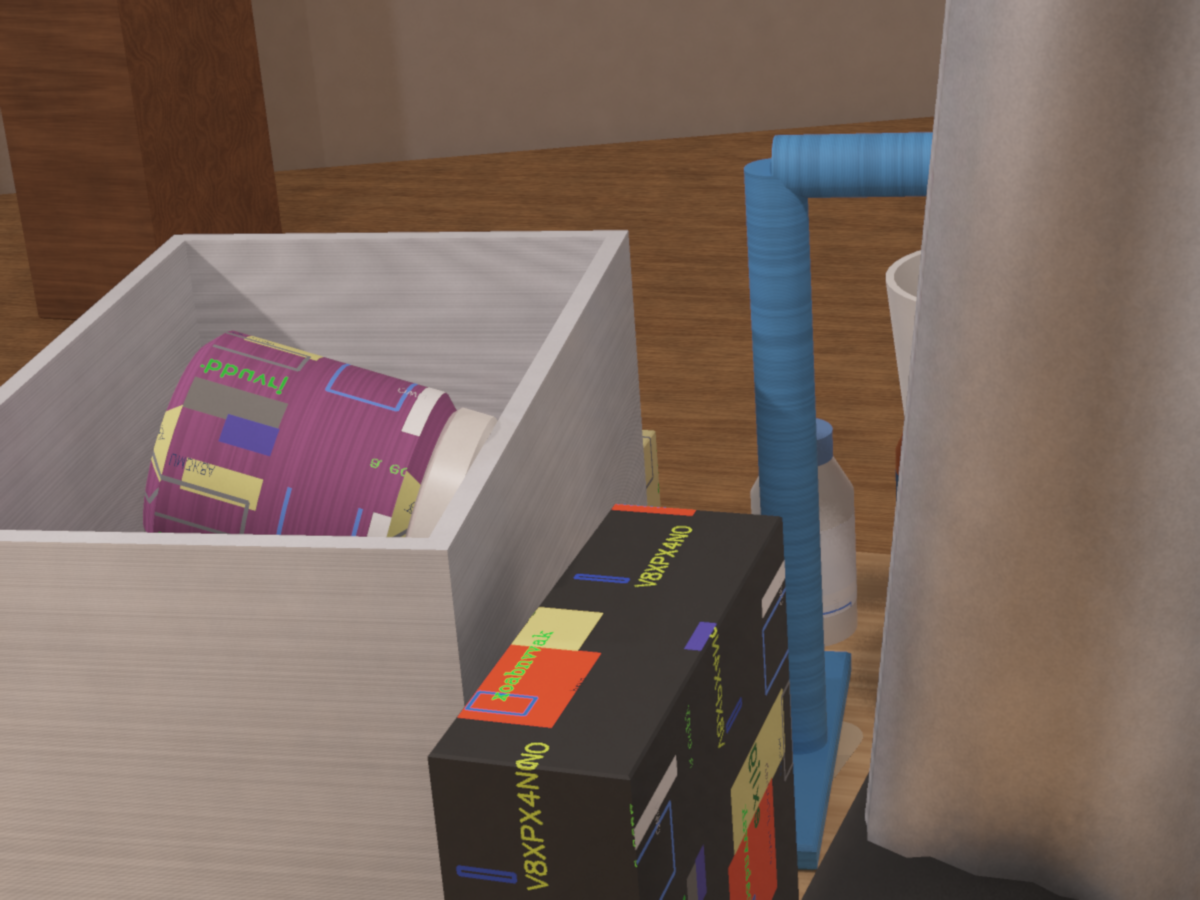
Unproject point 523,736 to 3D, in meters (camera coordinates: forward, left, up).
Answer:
(0.597, 0.020, -0.077)

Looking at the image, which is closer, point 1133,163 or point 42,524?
point 1133,163

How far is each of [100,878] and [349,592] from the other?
0.479ft

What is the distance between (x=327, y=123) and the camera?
417.3 cm

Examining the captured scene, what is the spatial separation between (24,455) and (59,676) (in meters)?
0.14

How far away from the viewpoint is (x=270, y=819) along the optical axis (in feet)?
2.32

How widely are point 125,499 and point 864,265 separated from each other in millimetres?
2655

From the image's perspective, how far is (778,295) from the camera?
851 mm

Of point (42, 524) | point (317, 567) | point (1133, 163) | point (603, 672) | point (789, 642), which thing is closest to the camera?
point (1133, 163)

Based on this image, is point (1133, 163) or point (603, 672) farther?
point (603, 672)

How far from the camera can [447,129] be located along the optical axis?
418.9cm

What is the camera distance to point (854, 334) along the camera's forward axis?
10.475 ft

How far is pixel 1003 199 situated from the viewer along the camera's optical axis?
1.358ft

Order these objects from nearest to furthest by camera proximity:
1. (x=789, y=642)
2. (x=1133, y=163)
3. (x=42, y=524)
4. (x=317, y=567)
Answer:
(x=1133, y=163) < (x=317, y=567) < (x=42, y=524) < (x=789, y=642)

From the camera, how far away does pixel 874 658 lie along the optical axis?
1027 millimetres

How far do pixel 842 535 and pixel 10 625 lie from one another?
442mm

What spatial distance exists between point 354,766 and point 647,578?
0.359ft

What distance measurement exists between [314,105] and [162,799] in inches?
139.75

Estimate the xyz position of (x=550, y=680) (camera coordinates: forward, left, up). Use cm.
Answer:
(62.4, 1.4, -6.5)

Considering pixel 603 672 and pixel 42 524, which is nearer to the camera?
pixel 603 672

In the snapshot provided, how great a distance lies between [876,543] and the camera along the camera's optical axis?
2568 millimetres

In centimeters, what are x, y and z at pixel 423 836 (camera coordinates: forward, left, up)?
(69.9, 5.5, -12.1)

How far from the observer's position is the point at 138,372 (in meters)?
0.91
